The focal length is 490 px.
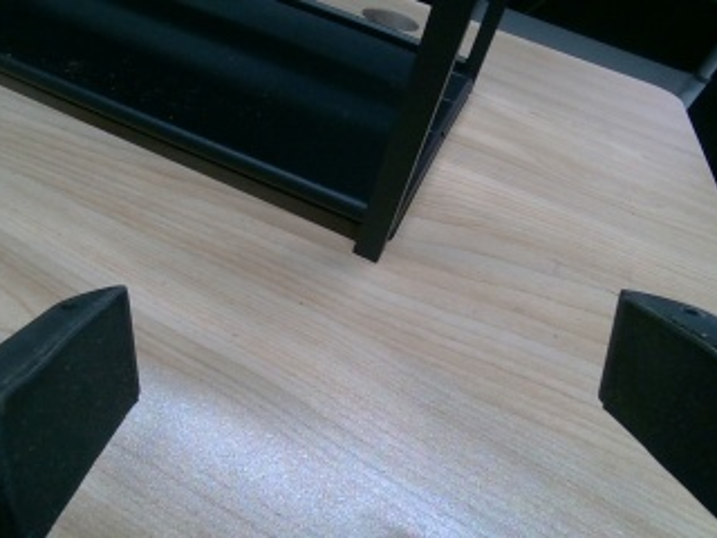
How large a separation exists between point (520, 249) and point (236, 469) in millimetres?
168

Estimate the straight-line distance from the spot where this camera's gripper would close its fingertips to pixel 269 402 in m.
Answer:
0.06

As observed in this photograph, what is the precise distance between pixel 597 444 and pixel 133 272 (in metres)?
0.17

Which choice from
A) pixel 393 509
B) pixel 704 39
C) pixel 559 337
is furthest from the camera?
pixel 704 39

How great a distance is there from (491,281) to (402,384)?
7.5 cm

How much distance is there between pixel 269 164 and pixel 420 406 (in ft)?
0.41

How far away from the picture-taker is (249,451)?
0.13m

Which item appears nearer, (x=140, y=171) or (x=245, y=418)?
(x=245, y=418)

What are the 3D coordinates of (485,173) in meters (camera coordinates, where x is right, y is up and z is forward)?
(0.071, 0.054, 0.284)

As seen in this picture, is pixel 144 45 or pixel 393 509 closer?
pixel 393 509

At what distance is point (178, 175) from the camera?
210 mm

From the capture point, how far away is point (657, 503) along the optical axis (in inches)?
6.23

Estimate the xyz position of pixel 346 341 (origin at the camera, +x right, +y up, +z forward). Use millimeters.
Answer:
(-5, -25, 170)

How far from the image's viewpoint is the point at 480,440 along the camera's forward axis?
15.7 centimetres

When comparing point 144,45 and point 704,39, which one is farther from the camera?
point 704,39

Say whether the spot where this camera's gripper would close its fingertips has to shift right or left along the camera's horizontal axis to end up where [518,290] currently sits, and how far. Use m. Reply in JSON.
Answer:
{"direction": "right", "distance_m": 0.068}

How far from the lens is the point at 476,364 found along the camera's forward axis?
0.18 meters

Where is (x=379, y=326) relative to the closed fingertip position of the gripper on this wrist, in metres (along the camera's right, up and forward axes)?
(0.007, -0.014, 0.067)

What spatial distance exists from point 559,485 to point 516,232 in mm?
129

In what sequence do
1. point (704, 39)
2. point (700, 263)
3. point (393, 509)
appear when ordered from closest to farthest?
1. point (393, 509)
2. point (700, 263)
3. point (704, 39)

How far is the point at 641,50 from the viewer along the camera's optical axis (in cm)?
128.2

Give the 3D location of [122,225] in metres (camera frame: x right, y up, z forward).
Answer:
(-0.091, 0.017, 0.180)

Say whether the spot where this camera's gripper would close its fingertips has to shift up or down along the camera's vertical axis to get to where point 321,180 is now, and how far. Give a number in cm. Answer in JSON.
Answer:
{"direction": "up", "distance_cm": 4.7}

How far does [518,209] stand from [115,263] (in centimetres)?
19.9

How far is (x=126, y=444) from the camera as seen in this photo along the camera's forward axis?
4.92 inches

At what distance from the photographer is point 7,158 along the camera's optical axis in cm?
18.9

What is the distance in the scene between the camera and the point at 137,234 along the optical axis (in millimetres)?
179
